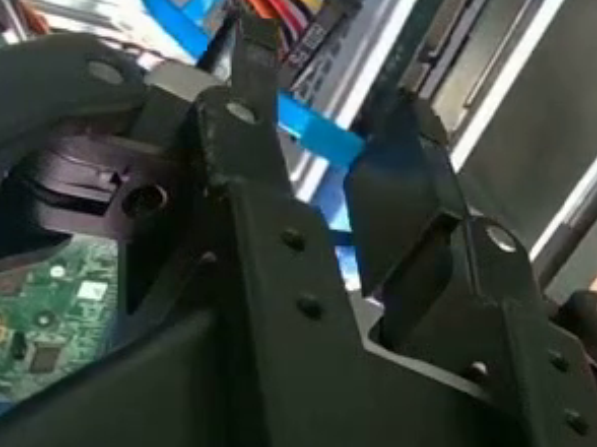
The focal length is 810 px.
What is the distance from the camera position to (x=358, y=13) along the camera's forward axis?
0.784 ft

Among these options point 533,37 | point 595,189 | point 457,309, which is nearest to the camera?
point 457,309

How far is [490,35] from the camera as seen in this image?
8.94 inches

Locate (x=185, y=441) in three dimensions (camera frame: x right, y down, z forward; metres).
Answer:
(-0.010, 0.019, 0.071)

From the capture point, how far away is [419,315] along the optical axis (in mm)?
120

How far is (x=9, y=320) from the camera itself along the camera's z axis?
42.4 cm

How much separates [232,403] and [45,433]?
0.017m

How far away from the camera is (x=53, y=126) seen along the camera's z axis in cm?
9.7

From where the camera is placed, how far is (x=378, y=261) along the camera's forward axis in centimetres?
14.2

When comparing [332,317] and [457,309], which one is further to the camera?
[457,309]

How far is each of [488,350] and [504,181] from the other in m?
0.221

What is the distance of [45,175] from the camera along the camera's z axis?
0.109m

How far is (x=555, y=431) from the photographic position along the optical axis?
0.277 ft

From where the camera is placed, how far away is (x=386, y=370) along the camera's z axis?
9.0 cm

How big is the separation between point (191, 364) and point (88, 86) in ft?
0.149

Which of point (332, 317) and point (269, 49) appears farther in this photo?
point (269, 49)

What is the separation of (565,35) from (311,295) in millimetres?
243

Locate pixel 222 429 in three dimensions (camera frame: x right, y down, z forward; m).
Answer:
(-0.007, 0.018, 0.074)

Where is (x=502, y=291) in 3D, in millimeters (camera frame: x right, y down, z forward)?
(28, 9, 113)

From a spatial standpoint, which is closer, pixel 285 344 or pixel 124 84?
pixel 285 344

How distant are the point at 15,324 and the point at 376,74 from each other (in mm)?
278

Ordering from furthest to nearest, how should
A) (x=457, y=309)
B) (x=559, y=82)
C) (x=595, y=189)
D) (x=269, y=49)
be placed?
(x=559, y=82), (x=595, y=189), (x=269, y=49), (x=457, y=309)
